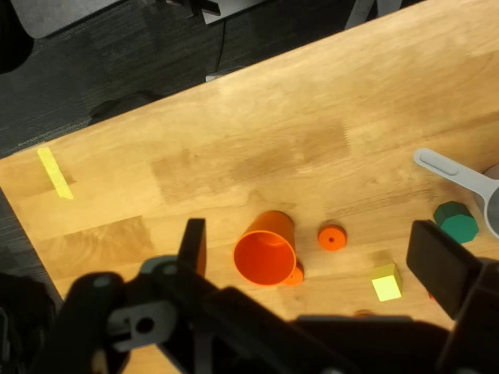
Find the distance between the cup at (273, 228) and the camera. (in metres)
approximately 0.452 metres
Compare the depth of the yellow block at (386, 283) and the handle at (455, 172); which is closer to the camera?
the handle
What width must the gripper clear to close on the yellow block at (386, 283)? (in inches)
approximately 1.4 inches
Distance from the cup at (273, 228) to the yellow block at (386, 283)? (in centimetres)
approximately 16.9 centimetres
